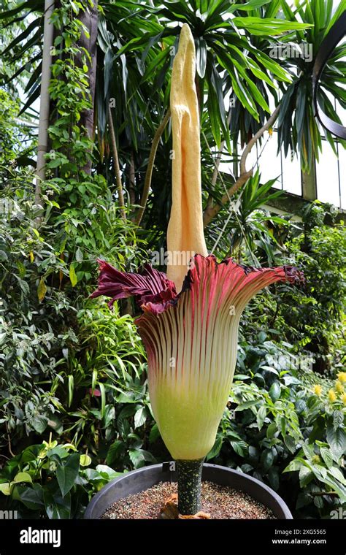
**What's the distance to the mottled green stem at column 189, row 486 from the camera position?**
About 1.85 m.

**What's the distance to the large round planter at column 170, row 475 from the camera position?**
About 2.31 m.

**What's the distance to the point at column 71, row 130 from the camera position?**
About 3.33 m.

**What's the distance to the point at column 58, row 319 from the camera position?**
About 3.19 m.

